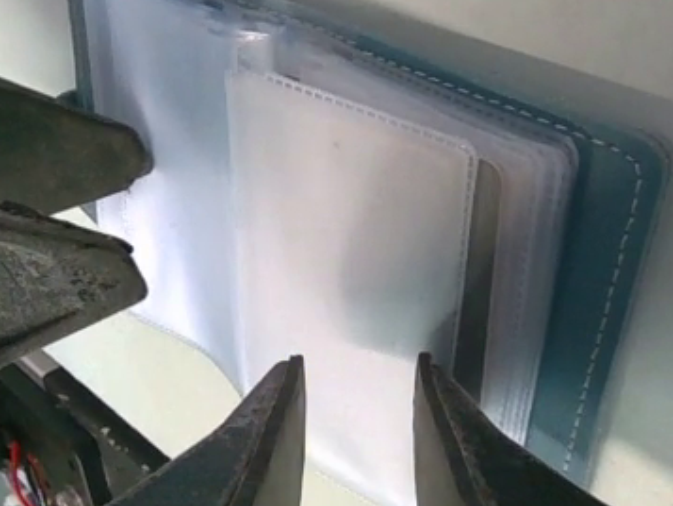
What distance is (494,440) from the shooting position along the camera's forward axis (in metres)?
0.101

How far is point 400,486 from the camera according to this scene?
174 mm

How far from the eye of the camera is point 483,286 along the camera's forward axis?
133 millimetres

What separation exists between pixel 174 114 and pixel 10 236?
0.055 metres

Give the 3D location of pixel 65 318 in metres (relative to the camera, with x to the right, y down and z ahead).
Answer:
(-0.051, 0.012, 0.154)

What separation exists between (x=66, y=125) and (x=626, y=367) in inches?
5.49

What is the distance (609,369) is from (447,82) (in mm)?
54

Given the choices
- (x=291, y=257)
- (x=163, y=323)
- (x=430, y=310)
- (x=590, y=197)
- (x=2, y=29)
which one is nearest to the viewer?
(x=590, y=197)

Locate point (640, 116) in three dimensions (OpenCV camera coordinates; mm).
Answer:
(43, -19, 113)

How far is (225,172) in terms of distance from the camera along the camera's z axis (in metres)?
0.177

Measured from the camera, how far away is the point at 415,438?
0.150 m

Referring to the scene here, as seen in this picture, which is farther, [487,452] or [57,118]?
[57,118]

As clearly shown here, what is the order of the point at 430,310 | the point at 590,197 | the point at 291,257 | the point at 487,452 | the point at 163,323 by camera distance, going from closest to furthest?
1. the point at 487,452
2. the point at 590,197
3. the point at 430,310
4. the point at 291,257
5. the point at 163,323

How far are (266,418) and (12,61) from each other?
196 mm

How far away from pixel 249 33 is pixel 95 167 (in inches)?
2.66

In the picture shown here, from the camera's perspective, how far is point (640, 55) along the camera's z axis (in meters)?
0.110

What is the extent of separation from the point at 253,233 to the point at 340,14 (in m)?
0.050

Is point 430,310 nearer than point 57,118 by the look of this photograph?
Yes

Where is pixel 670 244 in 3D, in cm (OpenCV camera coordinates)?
(4.9, -0.1, 11.7)

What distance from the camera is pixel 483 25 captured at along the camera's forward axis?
12.7 cm

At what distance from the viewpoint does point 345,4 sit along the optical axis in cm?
14.7

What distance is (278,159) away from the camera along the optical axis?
0.158m
